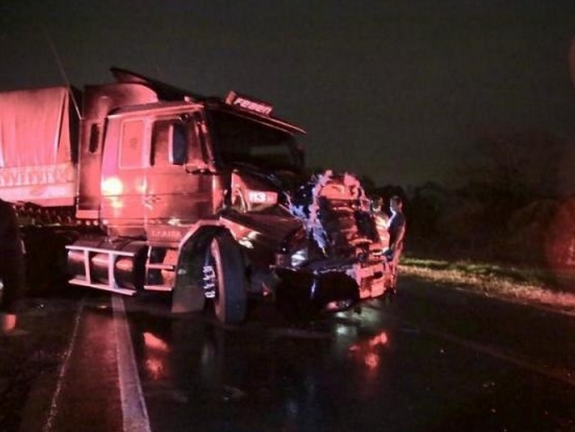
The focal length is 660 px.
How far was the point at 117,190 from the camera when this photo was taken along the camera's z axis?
386 inches

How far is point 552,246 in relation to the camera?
25.0 meters

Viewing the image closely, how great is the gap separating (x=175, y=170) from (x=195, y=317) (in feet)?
6.83

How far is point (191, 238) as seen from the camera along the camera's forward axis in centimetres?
856

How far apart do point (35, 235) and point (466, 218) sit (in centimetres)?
2786

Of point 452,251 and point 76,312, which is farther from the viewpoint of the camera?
point 452,251

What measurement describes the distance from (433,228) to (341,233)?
1114 inches

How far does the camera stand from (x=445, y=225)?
118ft

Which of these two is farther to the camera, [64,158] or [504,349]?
[64,158]

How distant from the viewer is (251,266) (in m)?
8.19

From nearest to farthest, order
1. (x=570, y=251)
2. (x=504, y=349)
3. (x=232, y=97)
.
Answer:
(x=504, y=349)
(x=232, y=97)
(x=570, y=251)

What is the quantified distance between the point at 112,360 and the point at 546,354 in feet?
15.5

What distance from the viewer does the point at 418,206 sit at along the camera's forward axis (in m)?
36.8

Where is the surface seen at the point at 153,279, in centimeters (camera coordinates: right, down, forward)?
(-184, 88, 904)

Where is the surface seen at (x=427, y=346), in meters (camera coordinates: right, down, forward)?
(1.65, 1.53, 7.72)

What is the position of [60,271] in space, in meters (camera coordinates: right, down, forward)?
(-3.94, 0.96, 11.39)

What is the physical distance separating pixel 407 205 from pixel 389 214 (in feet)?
83.4

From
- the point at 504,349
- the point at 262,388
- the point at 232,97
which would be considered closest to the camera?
the point at 262,388

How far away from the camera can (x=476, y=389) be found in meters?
5.81

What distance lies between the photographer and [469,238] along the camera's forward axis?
1214 inches

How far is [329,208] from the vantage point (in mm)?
8280

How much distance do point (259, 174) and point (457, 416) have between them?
437 centimetres

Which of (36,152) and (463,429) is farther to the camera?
(36,152)
